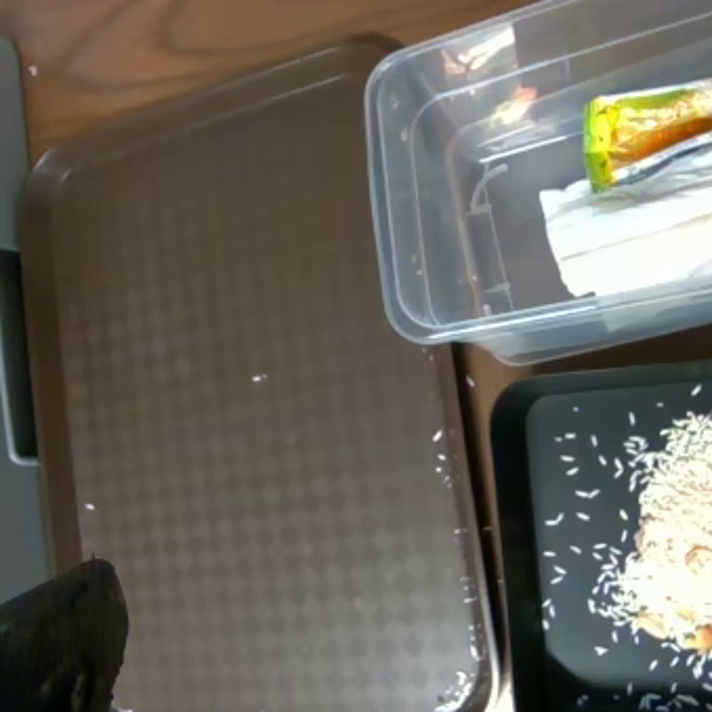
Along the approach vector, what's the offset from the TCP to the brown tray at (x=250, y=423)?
30.0 cm.
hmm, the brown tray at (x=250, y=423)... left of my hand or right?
Left.
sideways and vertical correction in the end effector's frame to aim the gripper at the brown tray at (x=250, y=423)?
12.7 cm left / 13.2 cm down.
